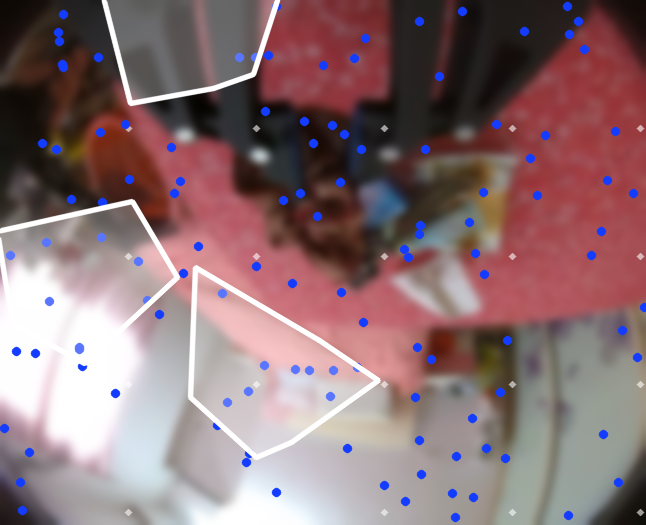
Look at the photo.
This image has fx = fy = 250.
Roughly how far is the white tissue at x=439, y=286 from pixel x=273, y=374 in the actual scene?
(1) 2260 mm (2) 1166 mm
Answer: 1
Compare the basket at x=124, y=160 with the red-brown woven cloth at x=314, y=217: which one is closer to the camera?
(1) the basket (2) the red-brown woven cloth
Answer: 2
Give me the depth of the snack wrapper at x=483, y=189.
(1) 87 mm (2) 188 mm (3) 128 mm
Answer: 2
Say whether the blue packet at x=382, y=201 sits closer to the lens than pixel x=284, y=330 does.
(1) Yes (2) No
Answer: 1
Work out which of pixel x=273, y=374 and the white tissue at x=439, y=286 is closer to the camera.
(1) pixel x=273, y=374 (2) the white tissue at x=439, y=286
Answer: 2
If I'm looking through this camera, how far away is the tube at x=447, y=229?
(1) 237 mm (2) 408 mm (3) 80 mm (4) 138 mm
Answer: 1
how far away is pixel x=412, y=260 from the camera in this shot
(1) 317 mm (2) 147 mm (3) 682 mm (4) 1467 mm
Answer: 1
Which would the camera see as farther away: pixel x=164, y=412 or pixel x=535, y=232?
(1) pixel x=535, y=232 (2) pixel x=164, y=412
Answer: 2
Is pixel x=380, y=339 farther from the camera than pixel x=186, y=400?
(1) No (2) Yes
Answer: 1
